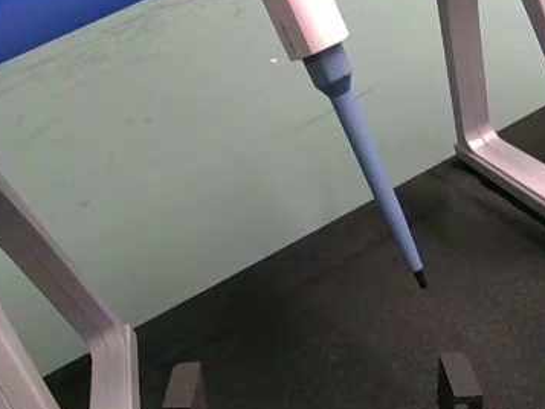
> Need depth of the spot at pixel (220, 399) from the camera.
Roughly 0.339 m
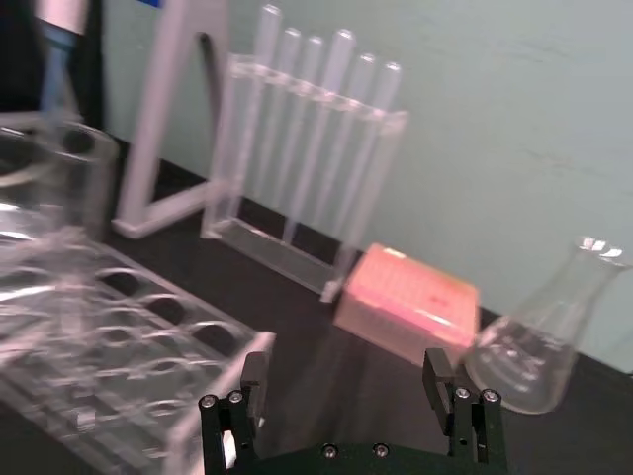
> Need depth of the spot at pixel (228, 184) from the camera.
Roughly 0.414 m
